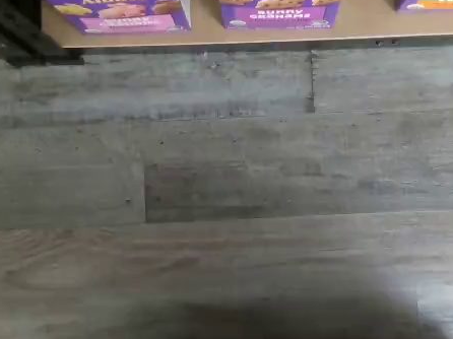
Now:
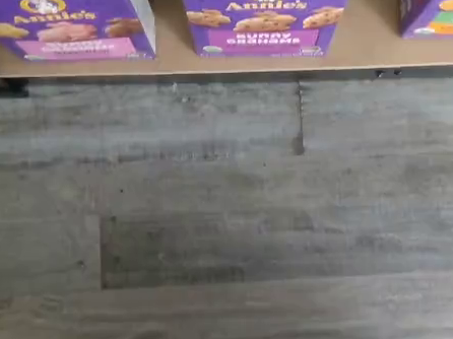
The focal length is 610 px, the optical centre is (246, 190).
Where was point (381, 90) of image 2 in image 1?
[381, 57]
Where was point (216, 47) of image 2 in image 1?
[241, 21]
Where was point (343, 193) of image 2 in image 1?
[347, 144]
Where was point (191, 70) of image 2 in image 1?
[220, 40]
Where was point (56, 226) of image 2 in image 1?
[108, 172]
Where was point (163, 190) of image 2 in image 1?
[196, 142]
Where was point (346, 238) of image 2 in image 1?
[349, 182]
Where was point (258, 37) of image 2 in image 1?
[275, 13]
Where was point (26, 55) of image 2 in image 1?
[87, 29]
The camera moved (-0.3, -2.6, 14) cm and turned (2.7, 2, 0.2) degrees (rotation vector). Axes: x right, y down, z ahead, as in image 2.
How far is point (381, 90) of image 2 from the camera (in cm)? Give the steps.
Same point in image 1: (381, 57)
Lens distortion: small
Corrected for the turn = (381, 57) rotated by (-2.7, -2, -0.2) degrees = (357, 87)
Parallax in x = 357 − 381 = -24 px
Pixels from centre = 357 − 246 = 111 px
Depth = (focal length × move right − pixels from centre × move ahead) ÷ parallax = (610 × (-0.3) − 111 × 14) ÷ (-24) = (-183 − 1554) ÷ (-24) = -1737 ÷ (-24) = 72.4 cm
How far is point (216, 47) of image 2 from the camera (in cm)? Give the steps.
Same point in image 1: (241, 21)
Lens distortion: small
Corrected for the turn = (241, 21) rotated by (-2.7, -2, -0.2) degrees = (219, 51)
Parallax in y = 51 − 47 = 4 px, too small to triangulate
Estimated depth ≈ 62.2 cm
